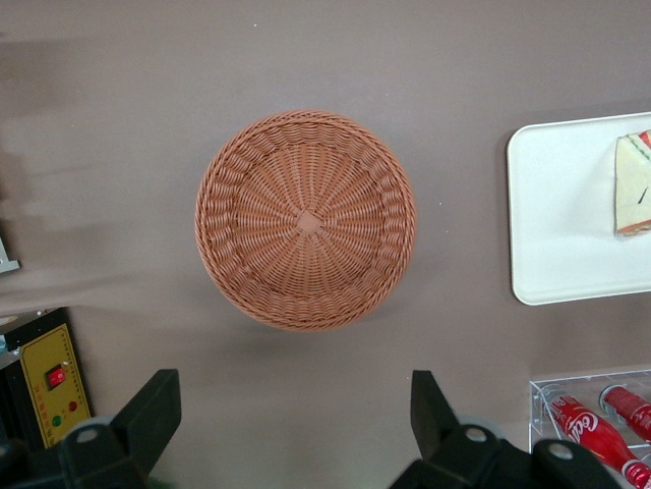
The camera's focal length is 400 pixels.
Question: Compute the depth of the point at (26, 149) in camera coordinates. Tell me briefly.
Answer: The point at (26, 149) appears at a camera distance of 556 mm.

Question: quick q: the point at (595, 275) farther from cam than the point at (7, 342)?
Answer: yep

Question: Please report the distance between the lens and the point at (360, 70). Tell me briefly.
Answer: From where the picture was taken, the point at (360, 70) is about 552 mm away.

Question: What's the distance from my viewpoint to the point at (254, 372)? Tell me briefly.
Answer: From the lens, the point at (254, 372) is about 615 mm away.

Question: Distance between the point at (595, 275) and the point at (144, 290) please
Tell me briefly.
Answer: The distance separating the point at (595, 275) and the point at (144, 290) is roughly 687 mm.

